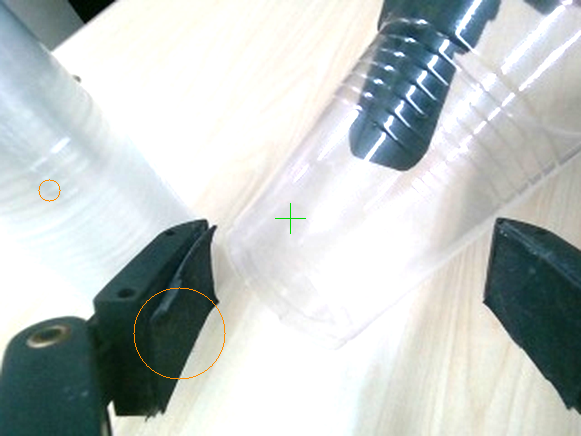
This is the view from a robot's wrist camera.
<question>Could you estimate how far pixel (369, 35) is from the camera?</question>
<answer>13.6 inches</answer>
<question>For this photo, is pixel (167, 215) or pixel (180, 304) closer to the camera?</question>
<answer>pixel (180, 304)</answer>
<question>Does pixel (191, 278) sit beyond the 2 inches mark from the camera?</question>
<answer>yes</answer>
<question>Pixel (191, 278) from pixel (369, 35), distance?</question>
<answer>12.8 inches</answer>
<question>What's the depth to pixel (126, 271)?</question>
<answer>3.0 inches</answer>
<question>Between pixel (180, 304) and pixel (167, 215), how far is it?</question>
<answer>4.5 inches</answer>
